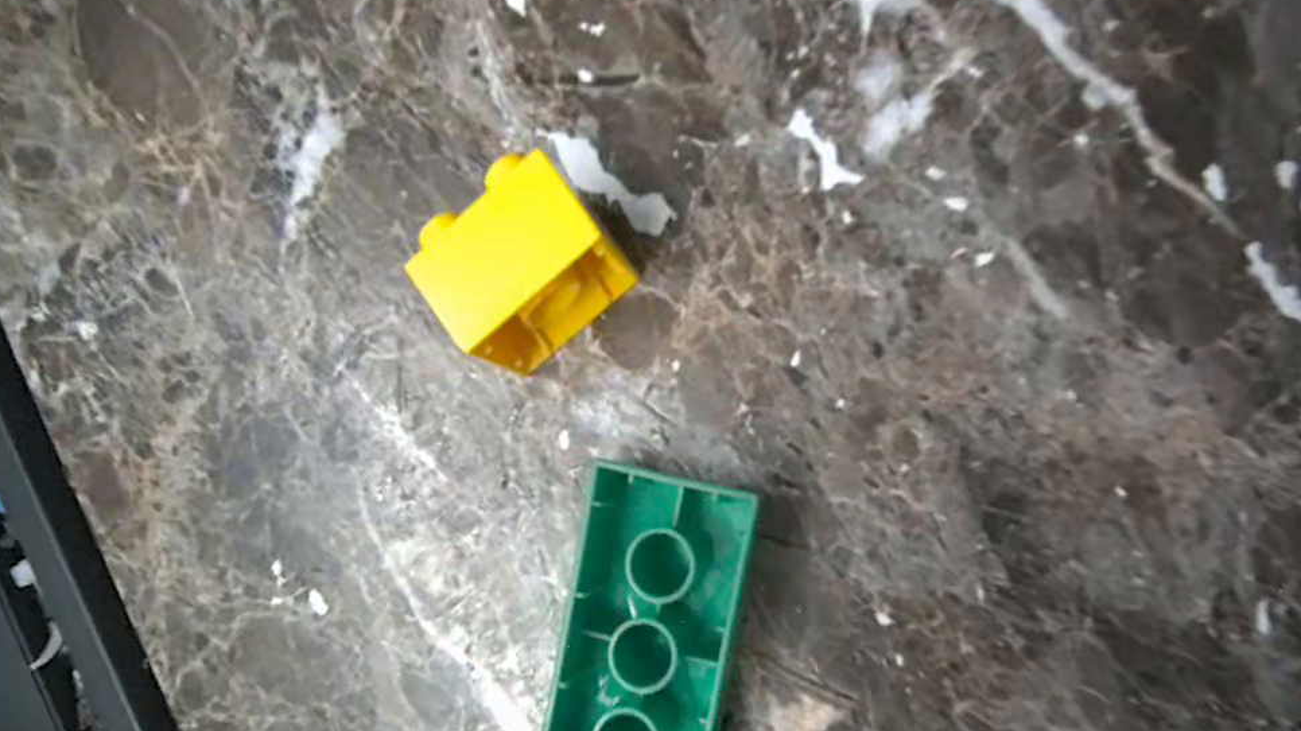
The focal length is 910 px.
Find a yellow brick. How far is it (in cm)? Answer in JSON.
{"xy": [524, 260], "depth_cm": 16.0}
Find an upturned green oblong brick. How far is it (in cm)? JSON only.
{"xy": [644, 657], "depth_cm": 17.2}
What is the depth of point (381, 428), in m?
0.196
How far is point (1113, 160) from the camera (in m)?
0.179
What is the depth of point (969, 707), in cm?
18.3
